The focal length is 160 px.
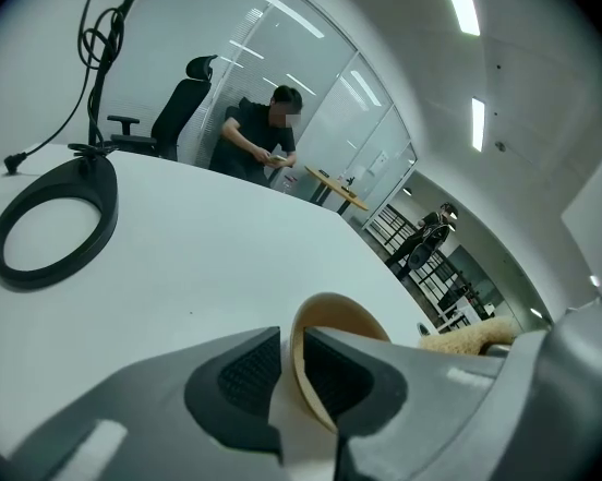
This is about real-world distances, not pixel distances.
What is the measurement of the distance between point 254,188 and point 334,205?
8.746 feet

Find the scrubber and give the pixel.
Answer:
(474, 340)

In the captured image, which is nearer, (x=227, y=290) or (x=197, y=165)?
(x=227, y=290)

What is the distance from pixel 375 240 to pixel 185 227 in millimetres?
4416

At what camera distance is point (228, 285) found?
0.486ft

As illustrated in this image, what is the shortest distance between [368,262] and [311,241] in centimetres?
18.9

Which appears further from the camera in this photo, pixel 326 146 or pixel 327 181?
pixel 326 146

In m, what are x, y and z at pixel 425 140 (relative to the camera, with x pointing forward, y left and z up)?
(2.872, -2.753, 2.199)

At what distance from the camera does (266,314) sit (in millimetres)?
148

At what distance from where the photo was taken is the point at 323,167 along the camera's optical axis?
7.542 ft

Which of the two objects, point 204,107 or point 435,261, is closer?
point 204,107

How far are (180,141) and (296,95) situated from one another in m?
1.207

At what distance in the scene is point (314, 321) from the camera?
140mm

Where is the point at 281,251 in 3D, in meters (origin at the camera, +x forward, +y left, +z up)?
(0.245, 0.029, -0.016)

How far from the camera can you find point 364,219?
4.066m

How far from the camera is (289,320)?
0.159 meters

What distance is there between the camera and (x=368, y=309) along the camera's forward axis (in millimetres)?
255

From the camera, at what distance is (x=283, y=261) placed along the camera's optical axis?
0.228m
